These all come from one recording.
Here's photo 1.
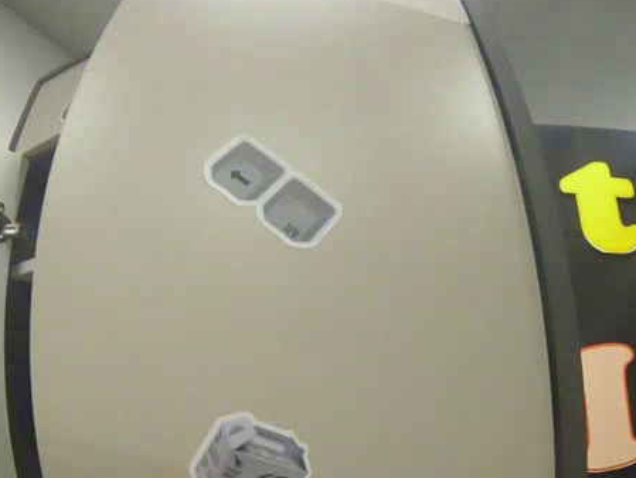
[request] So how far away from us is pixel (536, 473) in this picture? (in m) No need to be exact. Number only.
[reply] 0.19
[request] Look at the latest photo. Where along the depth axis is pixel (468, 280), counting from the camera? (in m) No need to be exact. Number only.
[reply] 0.23
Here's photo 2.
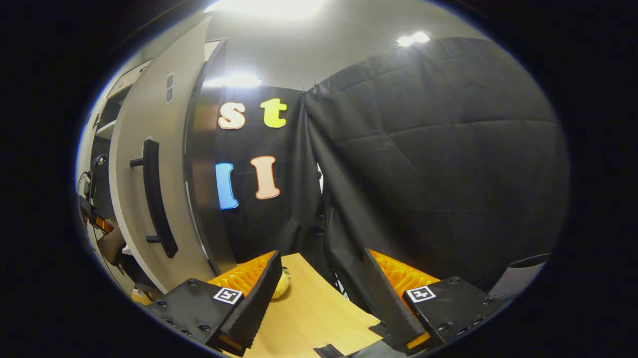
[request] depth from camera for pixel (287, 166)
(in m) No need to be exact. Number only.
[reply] 1.14
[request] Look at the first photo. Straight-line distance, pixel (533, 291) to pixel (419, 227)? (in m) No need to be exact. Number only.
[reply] 0.07
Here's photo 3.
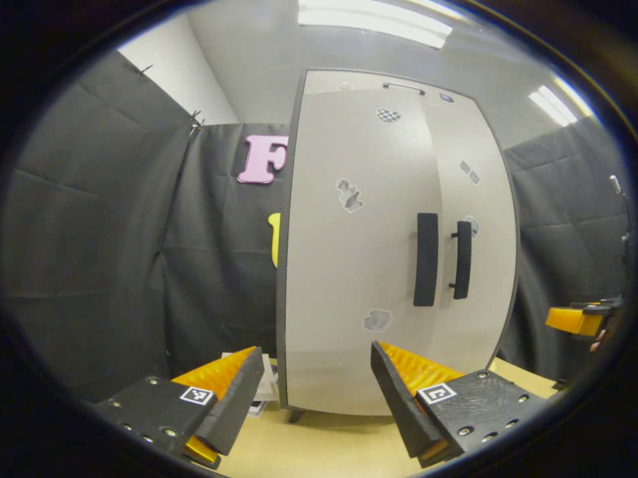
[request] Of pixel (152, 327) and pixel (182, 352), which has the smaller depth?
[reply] pixel (152, 327)
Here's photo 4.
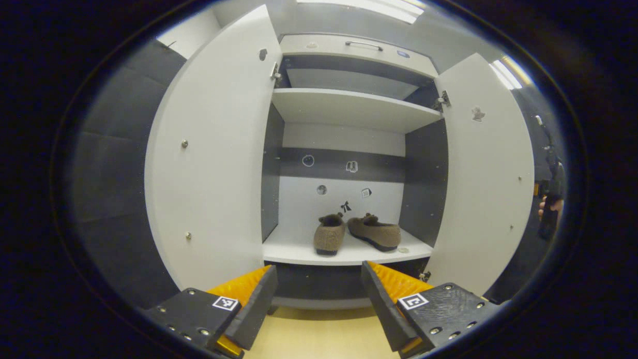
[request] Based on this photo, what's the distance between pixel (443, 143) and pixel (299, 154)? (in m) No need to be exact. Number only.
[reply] 0.52
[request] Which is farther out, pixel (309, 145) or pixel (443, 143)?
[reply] pixel (309, 145)
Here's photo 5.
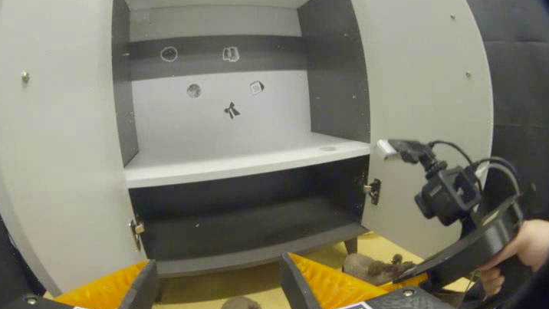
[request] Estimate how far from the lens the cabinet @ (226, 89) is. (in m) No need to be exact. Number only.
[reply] 0.60
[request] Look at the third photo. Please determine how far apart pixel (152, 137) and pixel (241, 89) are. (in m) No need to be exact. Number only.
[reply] 1.82
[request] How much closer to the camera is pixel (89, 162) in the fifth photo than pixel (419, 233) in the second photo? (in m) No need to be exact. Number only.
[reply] 0.34
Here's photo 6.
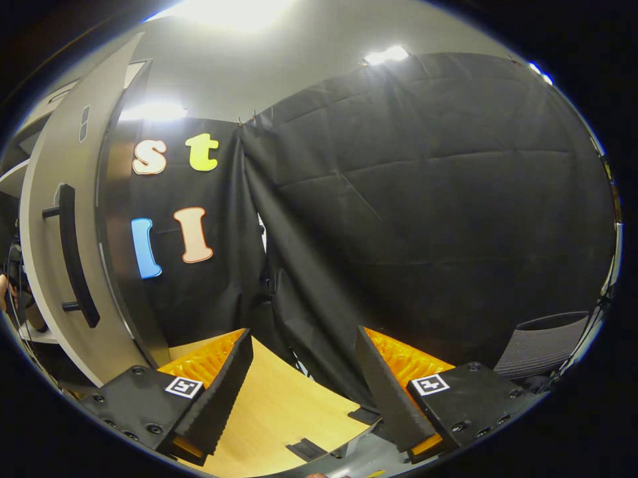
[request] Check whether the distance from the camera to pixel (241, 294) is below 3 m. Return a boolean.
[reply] true
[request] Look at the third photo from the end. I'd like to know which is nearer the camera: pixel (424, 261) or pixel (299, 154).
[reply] pixel (424, 261)
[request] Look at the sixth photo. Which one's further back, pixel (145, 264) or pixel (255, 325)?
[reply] pixel (255, 325)
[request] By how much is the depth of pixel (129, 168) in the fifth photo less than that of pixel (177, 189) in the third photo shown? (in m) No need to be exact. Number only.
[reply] 0.56
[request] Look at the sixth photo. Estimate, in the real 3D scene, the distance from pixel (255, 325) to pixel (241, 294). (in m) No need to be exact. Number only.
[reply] 0.21
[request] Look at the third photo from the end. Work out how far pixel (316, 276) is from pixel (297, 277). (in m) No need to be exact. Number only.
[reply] 0.06
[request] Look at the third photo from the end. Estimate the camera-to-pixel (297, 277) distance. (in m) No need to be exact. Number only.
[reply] 0.45
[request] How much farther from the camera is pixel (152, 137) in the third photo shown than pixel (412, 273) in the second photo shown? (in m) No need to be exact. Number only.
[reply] 0.64
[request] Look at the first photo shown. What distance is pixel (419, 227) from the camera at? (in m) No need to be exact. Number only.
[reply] 0.24
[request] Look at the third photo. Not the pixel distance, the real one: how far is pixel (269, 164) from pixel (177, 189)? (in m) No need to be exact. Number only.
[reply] 0.54
